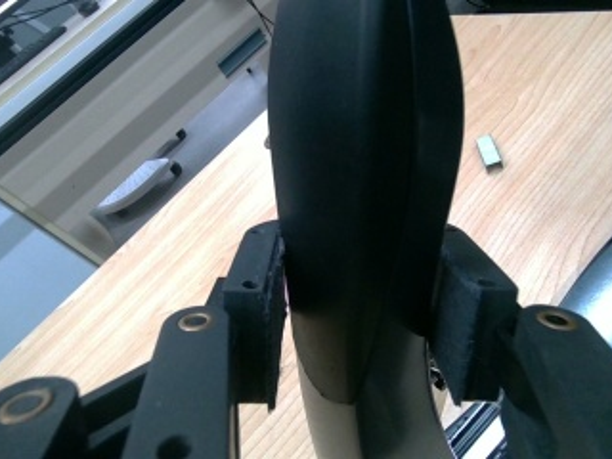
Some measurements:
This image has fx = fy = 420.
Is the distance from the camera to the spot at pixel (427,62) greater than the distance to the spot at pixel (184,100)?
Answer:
no
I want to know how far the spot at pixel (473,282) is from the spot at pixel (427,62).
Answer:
~3.8 cm
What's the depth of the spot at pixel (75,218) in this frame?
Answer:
~139.0 cm
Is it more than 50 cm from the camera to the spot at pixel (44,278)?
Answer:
yes
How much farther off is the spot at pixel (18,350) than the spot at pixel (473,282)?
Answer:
~43.7 cm
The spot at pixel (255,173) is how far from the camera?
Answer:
~49.9 cm
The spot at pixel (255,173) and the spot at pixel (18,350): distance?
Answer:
~36.9 cm
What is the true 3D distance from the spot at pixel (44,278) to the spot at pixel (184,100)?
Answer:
~75.7 cm
